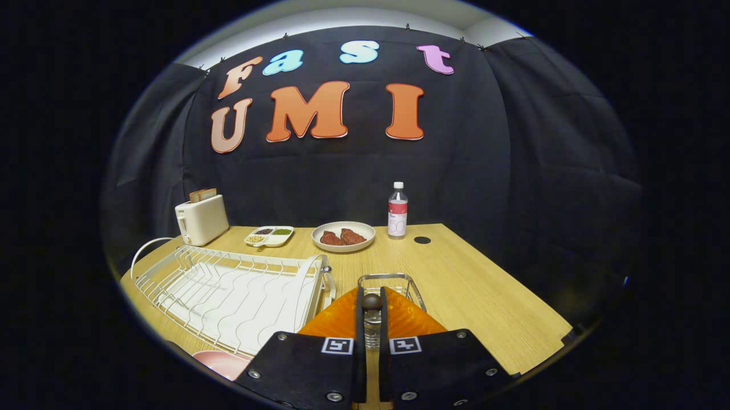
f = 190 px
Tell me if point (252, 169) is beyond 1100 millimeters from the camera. nope
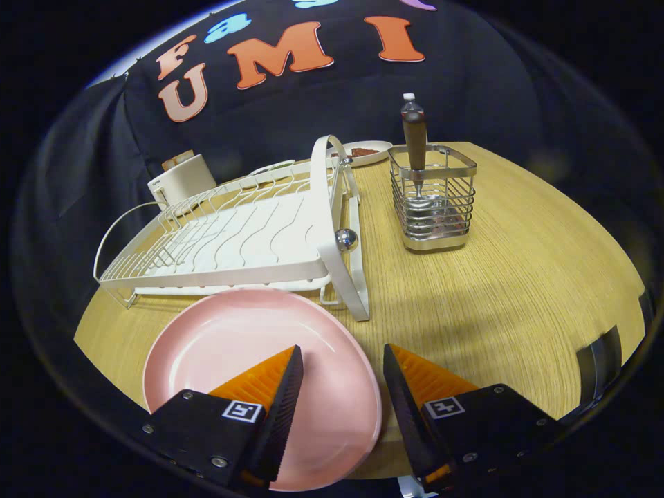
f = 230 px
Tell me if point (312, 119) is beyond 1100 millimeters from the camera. nope
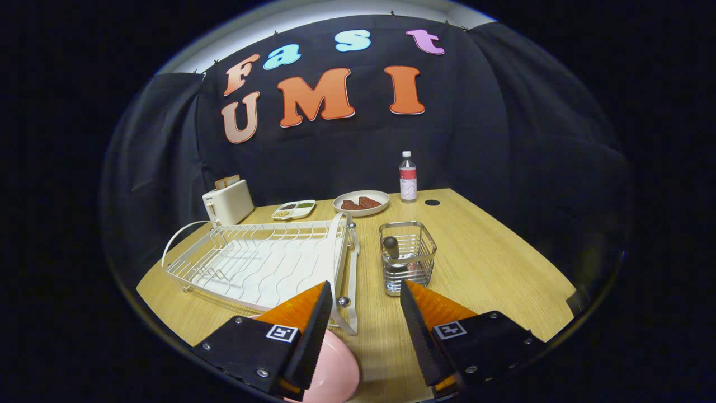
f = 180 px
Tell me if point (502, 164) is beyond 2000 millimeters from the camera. nope
